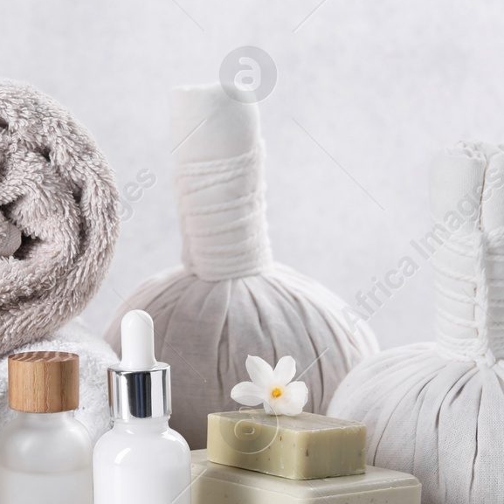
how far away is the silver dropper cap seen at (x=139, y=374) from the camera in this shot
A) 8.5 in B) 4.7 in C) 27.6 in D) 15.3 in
C)
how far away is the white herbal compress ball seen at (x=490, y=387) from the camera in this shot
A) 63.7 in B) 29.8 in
B)
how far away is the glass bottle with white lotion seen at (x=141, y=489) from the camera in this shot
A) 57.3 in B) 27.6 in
B)
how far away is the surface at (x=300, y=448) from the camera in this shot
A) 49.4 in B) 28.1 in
B)
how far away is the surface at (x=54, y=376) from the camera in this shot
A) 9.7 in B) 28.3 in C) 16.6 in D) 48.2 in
B)
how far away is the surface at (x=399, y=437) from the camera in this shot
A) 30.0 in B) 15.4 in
A)
